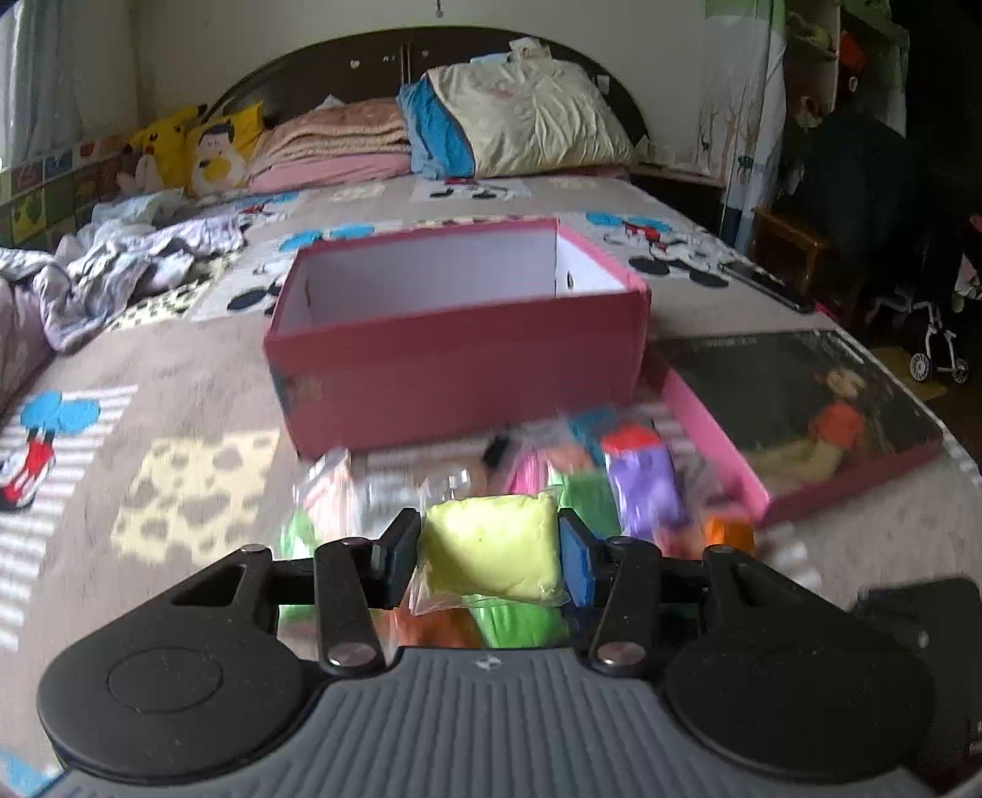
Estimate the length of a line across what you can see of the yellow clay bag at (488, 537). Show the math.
Real span ≈ 3.2 cm
Edge pixels: (486, 497), (493, 596)
Apparent span = √((493 − 486)² + (596 − 497)²) = 99 px
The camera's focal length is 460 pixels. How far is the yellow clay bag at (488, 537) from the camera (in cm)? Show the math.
Distance = focal length × real span / apparent span = 460 × 3.2 / 99 = 14.9 cm
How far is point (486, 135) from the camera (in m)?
1.116
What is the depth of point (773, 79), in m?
1.152
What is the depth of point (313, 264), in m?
0.432
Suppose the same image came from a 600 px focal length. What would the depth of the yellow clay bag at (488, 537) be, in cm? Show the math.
Distance = focal length × real span / apparent span = 600 × 3.2 / 99 = 19.4 cm
